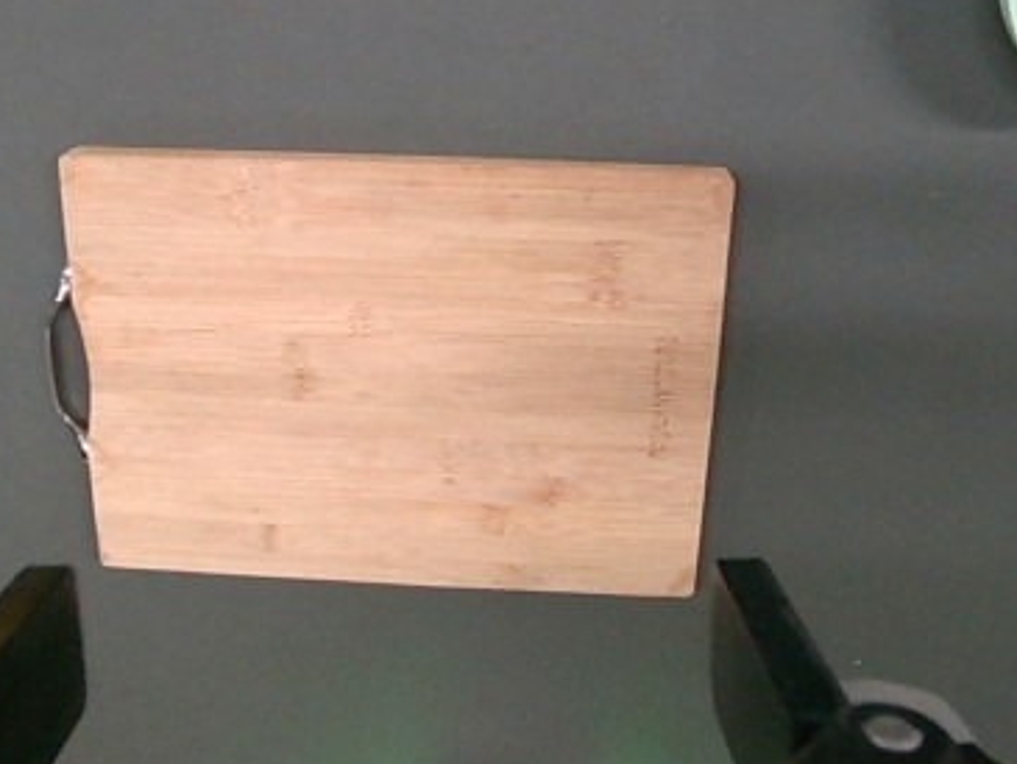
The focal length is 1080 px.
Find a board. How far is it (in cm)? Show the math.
Location: (377, 366)
Edges: (87, 357), (714, 383)
Span in the image = √((714 − 87)² + (383 − 357)²) = 628 px
True span ≈ 32.4 cm
Depth = focal length × true span ÷ span in the image = 1080 × 32.4 ÷ 628 = 55.7 cm
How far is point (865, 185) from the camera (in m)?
0.524
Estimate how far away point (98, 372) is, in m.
0.565
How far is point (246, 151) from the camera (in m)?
0.535
